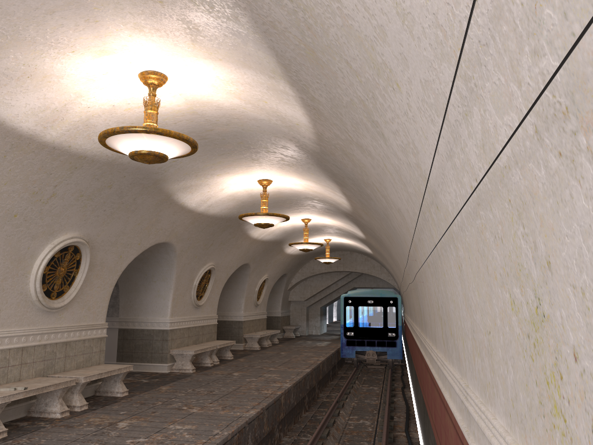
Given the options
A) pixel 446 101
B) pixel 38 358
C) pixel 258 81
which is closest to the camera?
pixel 446 101

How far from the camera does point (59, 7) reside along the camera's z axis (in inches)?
165

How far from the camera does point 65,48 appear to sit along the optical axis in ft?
15.7

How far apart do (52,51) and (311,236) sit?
1413 cm

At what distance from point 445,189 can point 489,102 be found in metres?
0.97

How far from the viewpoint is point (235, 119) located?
6641 millimetres

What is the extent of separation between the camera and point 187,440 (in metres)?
6.12

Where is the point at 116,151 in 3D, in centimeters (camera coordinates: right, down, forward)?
(-194, -77, 555)

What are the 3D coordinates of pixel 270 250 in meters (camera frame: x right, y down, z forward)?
(-0.90, 0.96, 17.62)

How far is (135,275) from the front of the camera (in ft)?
39.8

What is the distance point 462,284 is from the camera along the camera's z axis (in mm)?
2307

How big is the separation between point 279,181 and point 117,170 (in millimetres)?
3490

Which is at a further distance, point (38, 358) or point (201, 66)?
point (38, 358)

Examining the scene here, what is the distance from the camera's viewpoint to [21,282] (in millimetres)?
7188

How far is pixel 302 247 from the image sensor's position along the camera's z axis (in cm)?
1449

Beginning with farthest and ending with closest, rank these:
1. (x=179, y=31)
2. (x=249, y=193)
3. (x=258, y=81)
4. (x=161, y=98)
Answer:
1. (x=249, y=193)
2. (x=161, y=98)
3. (x=258, y=81)
4. (x=179, y=31)

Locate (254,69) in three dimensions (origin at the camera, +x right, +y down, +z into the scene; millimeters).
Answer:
(-383, -1396, 4679)

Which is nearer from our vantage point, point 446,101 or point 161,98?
point 446,101

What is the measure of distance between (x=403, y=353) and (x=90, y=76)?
2518cm

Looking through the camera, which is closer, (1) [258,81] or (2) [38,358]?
(1) [258,81]

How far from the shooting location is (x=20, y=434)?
20.7ft

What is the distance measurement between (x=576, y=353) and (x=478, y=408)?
4.65ft

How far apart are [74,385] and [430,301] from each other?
5502 millimetres
